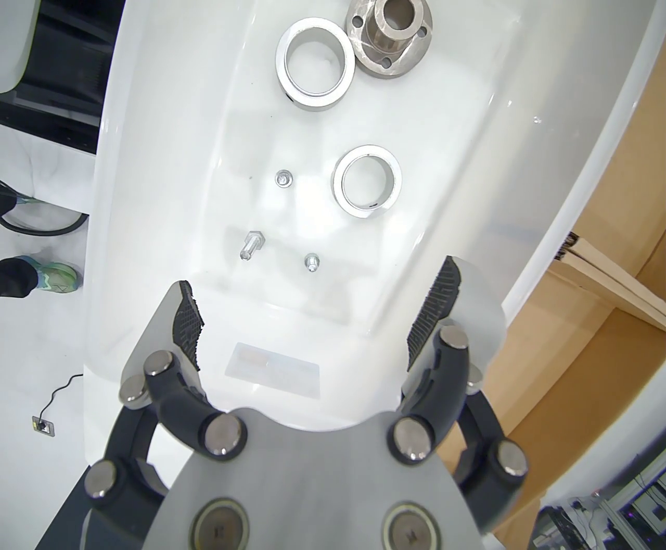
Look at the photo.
depth to the surface at column 584, row 270 (centimetres): 14.8
nearer of the hub located at column 411, row 57 and the surface at column 449, row 126: hub located at column 411, row 57
depth difference (the surface at column 67, row 324 farther than the surface at column 307, row 382) (centimetres): 83.6
